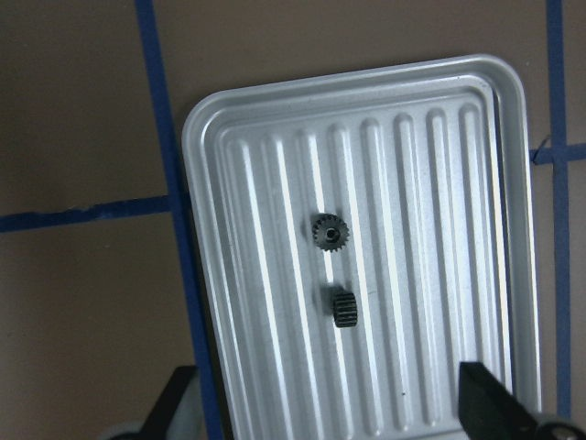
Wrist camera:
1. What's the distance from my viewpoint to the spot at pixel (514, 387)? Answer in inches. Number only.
11.3
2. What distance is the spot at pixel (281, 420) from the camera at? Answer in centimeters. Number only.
27.6
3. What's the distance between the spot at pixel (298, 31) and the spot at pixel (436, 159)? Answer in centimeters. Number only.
11.2
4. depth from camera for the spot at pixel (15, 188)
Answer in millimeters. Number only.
246
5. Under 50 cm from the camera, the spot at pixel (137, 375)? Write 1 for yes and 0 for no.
1
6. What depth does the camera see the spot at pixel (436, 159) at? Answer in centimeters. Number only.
25.9
